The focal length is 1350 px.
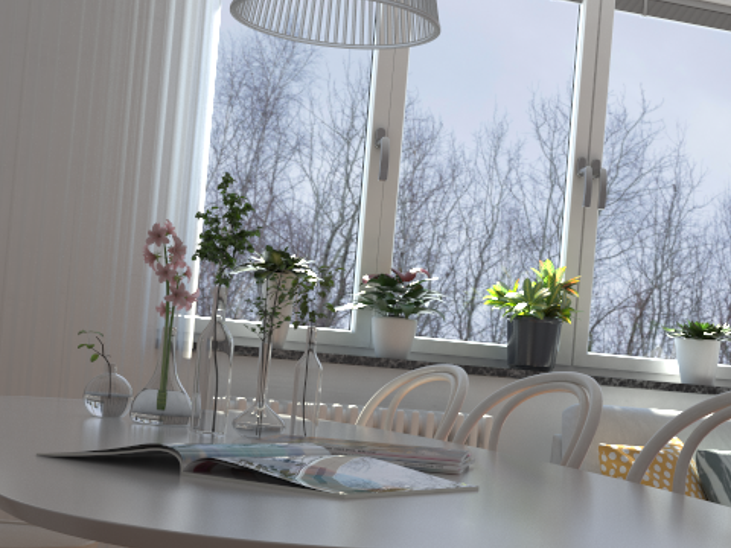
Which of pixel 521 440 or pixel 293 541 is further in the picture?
pixel 521 440

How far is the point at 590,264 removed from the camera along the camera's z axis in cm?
482

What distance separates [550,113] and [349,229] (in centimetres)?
87

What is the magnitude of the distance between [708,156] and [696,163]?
6 cm

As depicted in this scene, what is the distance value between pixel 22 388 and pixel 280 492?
2855mm

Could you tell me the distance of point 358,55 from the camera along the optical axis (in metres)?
4.64

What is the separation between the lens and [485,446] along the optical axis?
4210 mm

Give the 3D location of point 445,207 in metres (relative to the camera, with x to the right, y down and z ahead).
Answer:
(0.28, -0.23, 4.71)

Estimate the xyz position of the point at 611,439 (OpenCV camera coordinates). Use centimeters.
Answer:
(77, 52, 418)

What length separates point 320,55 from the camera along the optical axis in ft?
15.1

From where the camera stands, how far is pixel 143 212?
13.4 feet

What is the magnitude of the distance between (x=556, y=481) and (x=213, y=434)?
645 mm

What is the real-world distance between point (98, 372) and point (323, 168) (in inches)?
42.5

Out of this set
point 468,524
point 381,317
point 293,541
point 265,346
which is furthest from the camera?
point 381,317

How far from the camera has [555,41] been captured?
486 centimetres

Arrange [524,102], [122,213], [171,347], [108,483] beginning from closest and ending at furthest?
[108,483]
[171,347]
[122,213]
[524,102]

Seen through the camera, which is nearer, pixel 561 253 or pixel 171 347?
pixel 171 347

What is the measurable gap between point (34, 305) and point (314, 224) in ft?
3.33

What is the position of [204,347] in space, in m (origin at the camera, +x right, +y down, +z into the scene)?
(-0.25, 0.12, 2.13)

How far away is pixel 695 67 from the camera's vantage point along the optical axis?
198 inches

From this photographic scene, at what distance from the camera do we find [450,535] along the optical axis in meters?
1.04

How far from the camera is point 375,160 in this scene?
4.60 meters

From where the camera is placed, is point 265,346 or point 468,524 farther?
point 265,346
